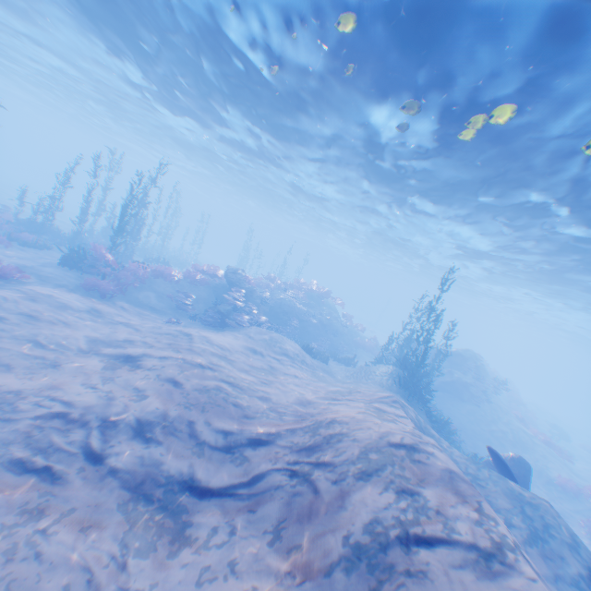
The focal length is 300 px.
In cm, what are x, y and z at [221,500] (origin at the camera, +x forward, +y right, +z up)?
(543, -137, -376)

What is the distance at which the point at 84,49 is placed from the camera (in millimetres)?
18875

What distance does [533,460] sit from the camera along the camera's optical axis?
19688 mm

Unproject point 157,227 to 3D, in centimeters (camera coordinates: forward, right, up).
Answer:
(7788, -3638, 1789)

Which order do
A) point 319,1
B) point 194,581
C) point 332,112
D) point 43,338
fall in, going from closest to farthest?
point 194,581
point 319,1
point 43,338
point 332,112

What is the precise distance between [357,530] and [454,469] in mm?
2372

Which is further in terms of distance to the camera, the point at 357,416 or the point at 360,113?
the point at 360,113

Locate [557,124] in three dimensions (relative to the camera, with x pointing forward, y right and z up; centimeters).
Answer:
(916, 811, 531)

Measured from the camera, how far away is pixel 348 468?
5453 millimetres

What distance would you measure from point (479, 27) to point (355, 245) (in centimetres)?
4421

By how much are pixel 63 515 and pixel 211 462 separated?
2.46m

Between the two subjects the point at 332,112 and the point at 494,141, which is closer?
the point at 494,141

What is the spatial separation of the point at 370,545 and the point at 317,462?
189 centimetres

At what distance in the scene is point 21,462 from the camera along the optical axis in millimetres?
4961

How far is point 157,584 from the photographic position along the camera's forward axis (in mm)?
4105

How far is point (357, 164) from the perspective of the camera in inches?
722

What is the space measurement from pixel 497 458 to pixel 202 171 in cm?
4634

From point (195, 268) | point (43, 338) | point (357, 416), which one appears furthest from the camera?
point (195, 268)

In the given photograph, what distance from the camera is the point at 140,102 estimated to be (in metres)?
24.7

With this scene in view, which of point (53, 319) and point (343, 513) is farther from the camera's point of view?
point (53, 319)

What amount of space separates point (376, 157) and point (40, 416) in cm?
1740

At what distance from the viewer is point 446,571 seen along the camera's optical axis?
3.64m

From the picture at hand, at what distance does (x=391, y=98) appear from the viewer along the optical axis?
11.2 m
